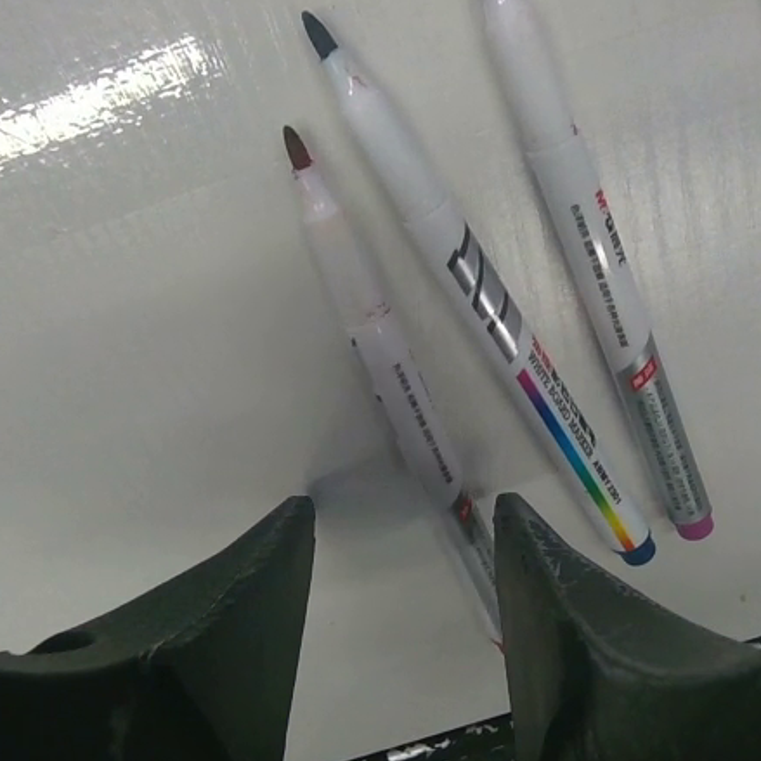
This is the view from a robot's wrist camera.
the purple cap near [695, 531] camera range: 15.9 centimeters
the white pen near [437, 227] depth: 12.2 centimeters
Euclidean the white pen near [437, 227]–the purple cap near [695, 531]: 9.5 centimeters
